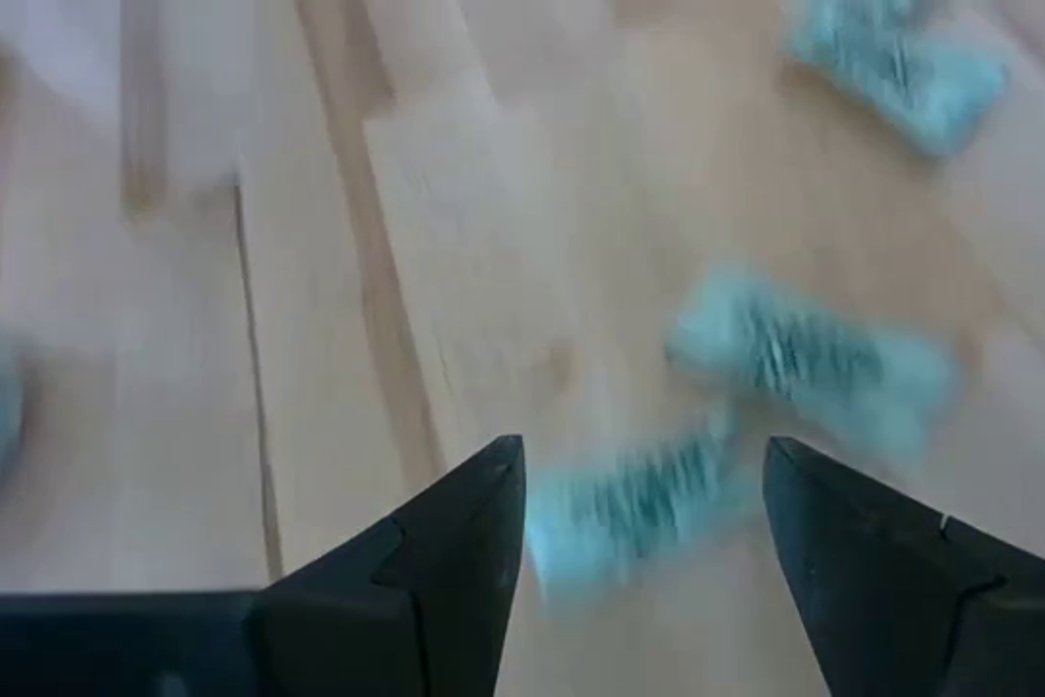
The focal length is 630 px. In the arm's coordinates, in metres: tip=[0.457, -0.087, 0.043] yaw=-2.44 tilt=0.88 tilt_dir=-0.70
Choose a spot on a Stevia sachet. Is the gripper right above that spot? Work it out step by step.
Stevia sachet: pixel (635, 508)
Where the gripper would land: (658, 494)
Offset right in the picture ≈ -0.005 m
Offset up in the picture ≈ -0.003 m
Picture right, in the arm's axes = (cos(yaw), sin(yaw)) = (cos(-2.44), sin(-2.44)) = (-0.764, -0.645)
Picture up, in the arm's axes = (-sin(yaw), cos(yaw)) = (0.645, -0.764)
Move = offset right × picture right + offset up × picture up = -0.005 × (-0.764, -0.645) + (-0.003) × (0.645, -0.764) = (0.002, 0.006) m
New position = tip + move = (0.457, -0.087) + (0.002, 0.006) = (0.459, -0.081) m
Distance to move = √(0.002² + 0.006²) = 0.006 m
Lined up (within 0.02 m)? 0.006 < 0.02, so yes
